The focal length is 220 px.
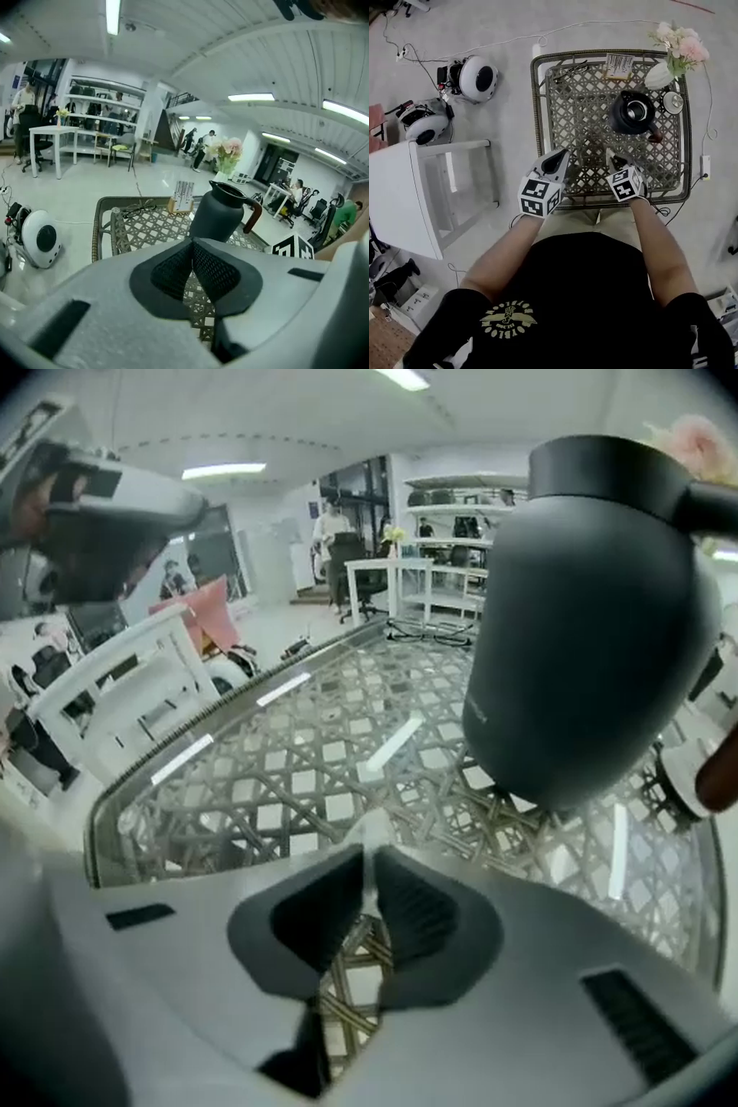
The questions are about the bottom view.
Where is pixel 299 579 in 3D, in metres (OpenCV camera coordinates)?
(-1.596, -3.630, 4.199)

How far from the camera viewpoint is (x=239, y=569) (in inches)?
141.60

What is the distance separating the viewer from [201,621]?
1.233 m

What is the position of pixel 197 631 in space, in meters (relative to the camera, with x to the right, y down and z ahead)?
(-1.214, -0.754, 1.229)

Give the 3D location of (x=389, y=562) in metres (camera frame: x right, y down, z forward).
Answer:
(0.176, -1.505, 1.572)

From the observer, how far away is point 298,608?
3.751 meters

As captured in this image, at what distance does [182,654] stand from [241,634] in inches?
118.03

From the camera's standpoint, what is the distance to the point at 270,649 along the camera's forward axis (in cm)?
221.5

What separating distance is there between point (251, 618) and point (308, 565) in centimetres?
186.5

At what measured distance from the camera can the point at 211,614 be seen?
1.290 m

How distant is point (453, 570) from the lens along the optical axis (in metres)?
2.149

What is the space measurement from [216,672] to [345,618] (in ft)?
7.493

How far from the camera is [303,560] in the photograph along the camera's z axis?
13.189 ft

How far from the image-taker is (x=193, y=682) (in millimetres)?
626

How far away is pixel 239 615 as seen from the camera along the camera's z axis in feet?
12.076
